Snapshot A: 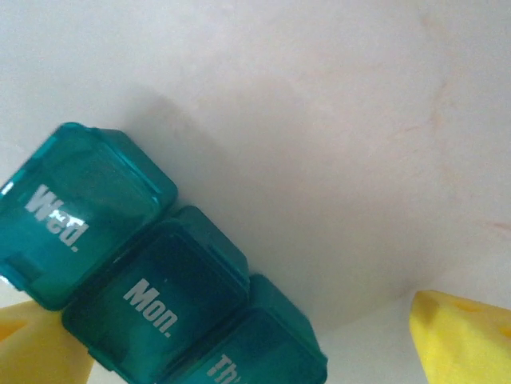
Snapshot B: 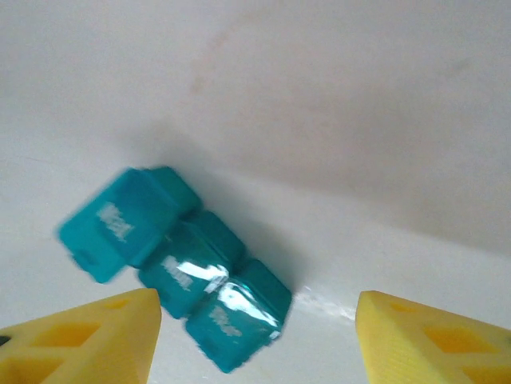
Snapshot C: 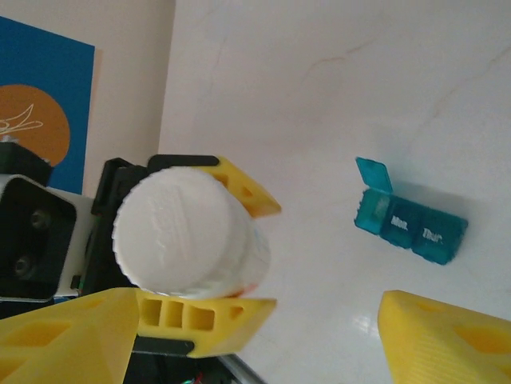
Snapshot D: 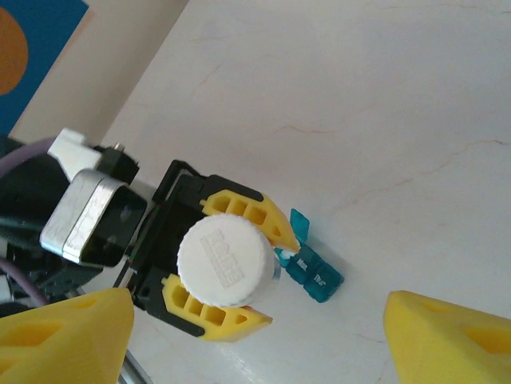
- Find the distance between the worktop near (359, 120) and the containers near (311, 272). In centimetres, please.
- 20.9 cm
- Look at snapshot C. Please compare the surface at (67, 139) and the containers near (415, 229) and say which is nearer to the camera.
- The containers near (415, 229)
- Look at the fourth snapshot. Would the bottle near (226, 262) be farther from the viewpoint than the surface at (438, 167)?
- No
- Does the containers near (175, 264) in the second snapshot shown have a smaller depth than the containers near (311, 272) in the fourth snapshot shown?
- Yes
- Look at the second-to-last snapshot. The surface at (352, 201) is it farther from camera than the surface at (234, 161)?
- No
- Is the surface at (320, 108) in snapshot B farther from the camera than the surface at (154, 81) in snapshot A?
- Yes
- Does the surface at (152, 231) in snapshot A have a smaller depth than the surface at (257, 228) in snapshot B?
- Yes
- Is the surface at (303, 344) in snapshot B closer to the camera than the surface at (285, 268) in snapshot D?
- Yes
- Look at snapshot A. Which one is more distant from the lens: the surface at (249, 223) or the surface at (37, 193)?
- The surface at (249, 223)
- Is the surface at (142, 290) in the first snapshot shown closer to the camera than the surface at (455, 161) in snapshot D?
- Yes
